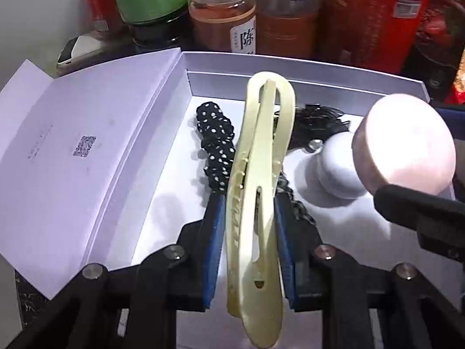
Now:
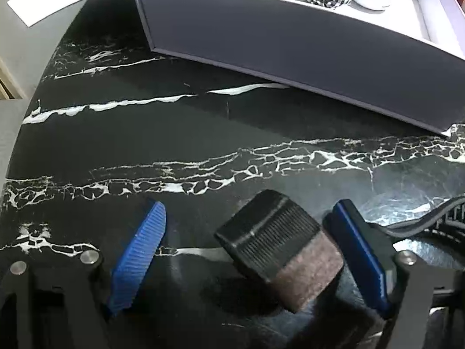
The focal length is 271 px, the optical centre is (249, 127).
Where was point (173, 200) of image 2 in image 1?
out of view
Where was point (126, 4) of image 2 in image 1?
hidden
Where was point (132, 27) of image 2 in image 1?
hidden
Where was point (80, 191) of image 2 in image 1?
out of view
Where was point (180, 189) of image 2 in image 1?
out of view
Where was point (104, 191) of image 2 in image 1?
out of view
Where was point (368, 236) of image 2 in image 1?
on the gripper
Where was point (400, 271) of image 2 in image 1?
on the gripper
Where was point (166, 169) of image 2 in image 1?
out of view
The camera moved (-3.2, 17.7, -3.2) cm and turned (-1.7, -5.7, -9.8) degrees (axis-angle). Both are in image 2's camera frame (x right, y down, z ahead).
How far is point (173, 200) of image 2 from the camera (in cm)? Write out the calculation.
Same point in image 1: out of view, so can't triangulate
Depth ~ 12.6 cm
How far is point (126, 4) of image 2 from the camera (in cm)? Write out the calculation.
Same point in image 1: hidden, so can't triangulate
Depth ~ 24.4 cm
